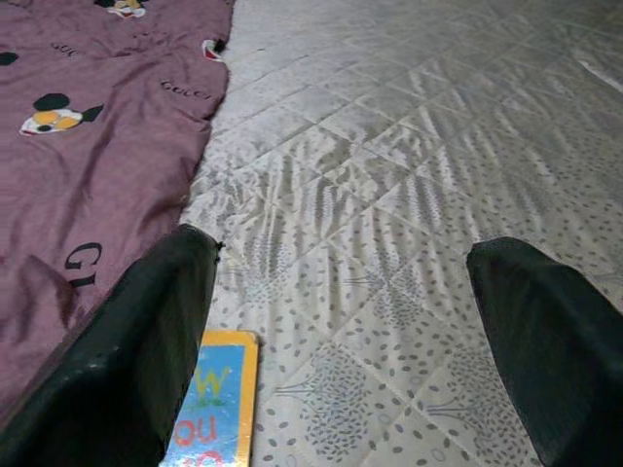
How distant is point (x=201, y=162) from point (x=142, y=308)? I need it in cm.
about 58.8 centimetres

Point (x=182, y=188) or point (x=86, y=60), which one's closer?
point (x=182, y=188)

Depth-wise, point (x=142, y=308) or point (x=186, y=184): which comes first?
point (x=142, y=308)

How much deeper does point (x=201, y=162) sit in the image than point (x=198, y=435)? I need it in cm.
about 26.6 centimetres

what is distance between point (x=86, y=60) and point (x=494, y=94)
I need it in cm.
about 81.0 centimetres

